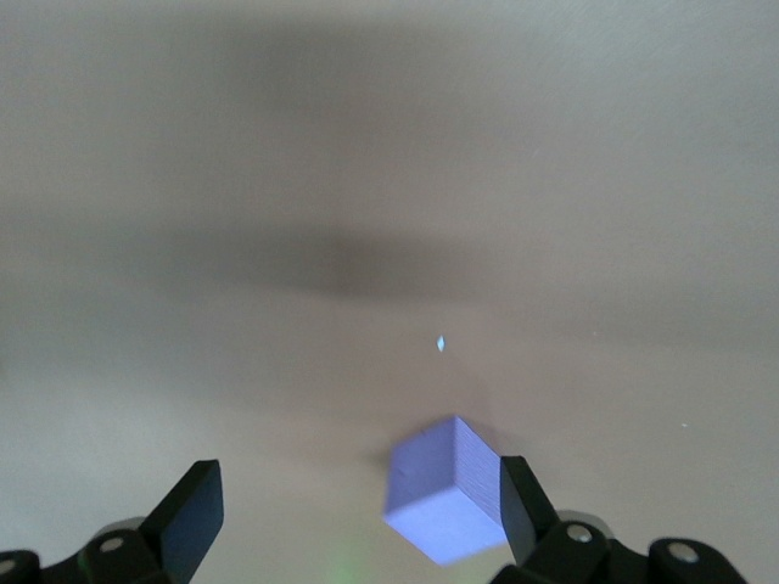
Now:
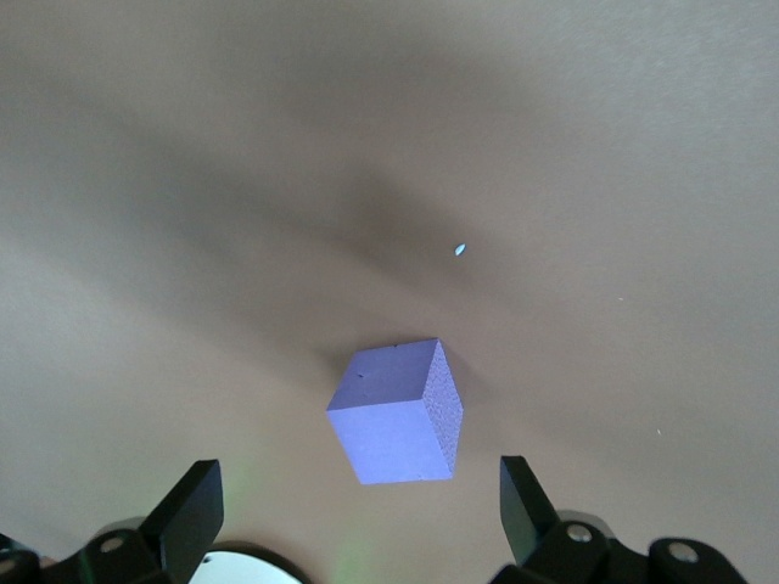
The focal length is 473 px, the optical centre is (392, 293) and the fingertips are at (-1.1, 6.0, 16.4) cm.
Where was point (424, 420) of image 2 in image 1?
[467, 502]
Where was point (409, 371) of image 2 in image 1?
[440, 459]
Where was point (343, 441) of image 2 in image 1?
[408, 536]
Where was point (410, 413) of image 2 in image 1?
[453, 499]
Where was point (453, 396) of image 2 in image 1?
[488, 456]
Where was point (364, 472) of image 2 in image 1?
[436, 555]
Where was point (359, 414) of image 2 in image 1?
[411, 512]
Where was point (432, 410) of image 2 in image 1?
[471, 488]
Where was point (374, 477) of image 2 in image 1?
[446, 556]
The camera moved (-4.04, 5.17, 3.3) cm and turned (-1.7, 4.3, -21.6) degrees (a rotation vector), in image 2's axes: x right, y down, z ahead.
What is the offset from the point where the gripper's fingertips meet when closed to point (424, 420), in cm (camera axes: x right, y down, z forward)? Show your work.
In image 1: (467, 502)
Lens distortion: small
With the camera's turn undone = (467, 502) rotated by (1.7, -4.3, 21.6) degrees = (353, 491)
Parallax in x = 353 - 424 = -71 px
Pixels from centre = 353 - 392 = -39 px
Depth = (focal length × move right - pixels from centre × move ahead) / parallax = (473 × (-4.04) - (-39) × 3.3) / (-71) = (-1910.92 - (-128.7)) / (-71) = -1782.22 / (-71) = 25.1 cm
Right of the camera = (x - centre x) × depth / focal length = (424 - 392) × 25.1 / 473 = 1.7 cm
Down from the camera = (y - centre y) × depth / focal length = (420 - 293) × 25.1 / 473 = 6.7 cm
From the fingertips = (right, down, depth) - fingertips = (1.7, 6.7, 25.1) - (-1.1, 6.0, 16.4) = (2.8, 0.7, 8.7) cm
Would closing now pinch that exact spot? no
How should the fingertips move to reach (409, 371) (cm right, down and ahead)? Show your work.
In image 1: (440, 459)
Lens distortion: small
With the camera's turn undone = (440, 459) rotated by (1.7, -4.3, 21.6) degrees = (344, 443)
Parallax in y = 443 - 371 = 72 px
Pixels from centre = 443 - 293 = 150 px
Depth = (focal length × move down - pixels from centre × move ahead) / parallax = (473 × 5.17 - 150 × 3.3) / 72 = (2445.41 - 495) / 72 = 1950.41 / 72 = 27.1 cm
Right of the camera = (x - centre x) × depth / focal length = (409 - 392) × 27.1 / 473 = 1.0 cm
Down from the camera = (y - centre y) × depth / focal length = (371 - 293) × 27.1 / 473 = 4.5 cm
From the fingertips = (right, down, depth) - fingertips = (1.0, 4.5, 27.1) - (-1.1, 6.0, 16.4) = (2.1, -1.5, 10.7) cm
Would closing now pinch that exact spot? no
